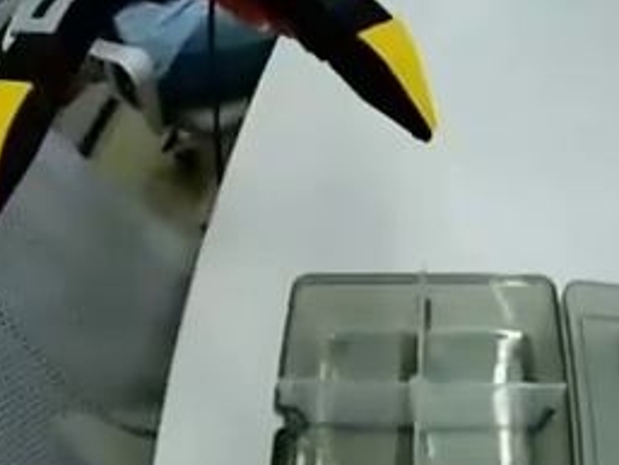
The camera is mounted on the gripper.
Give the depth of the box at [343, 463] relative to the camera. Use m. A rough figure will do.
0.21 m
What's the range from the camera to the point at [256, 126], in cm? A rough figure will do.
38 cm
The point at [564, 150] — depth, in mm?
307 mm
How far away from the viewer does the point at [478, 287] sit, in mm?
208 mm
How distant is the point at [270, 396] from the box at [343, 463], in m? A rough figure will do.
0.05 m
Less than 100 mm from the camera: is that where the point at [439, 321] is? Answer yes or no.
no
